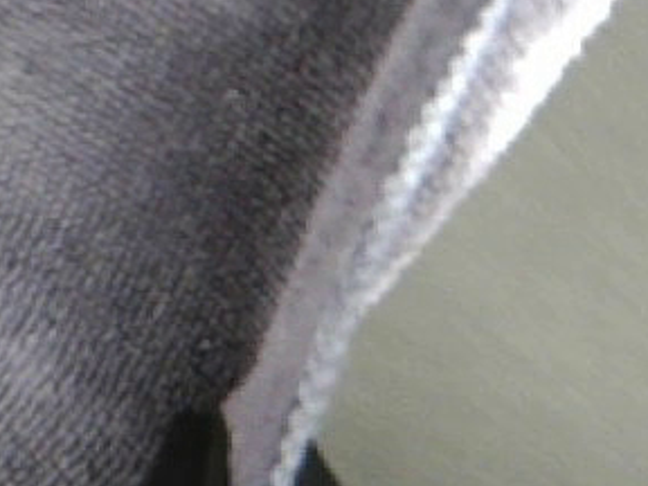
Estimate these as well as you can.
Distance of the spot at 345,428 from the lens?
a: 0.103m
b: 0.198m
=> b
Okay, the spot at 192,475 versus the spot at 617,311: which one's closer to the camera?
a: the spot at 192,475
b: the spot at 617,311
=> a
Which lies at a shorter distance from the camera: the spot at 624,415 or the spot at 619,43?
a: the spot at 624,415
b: the spot at 619,43
=> b
Distance from camera to the spot at 493,376: does it exceed 0.1m?
a: No
b: Yes
=> b
Need depth of the spot at 491,282 from the camera.
a: 0.427m
b: 0.088m
c: 0.194m
d: 0.938m
=> c
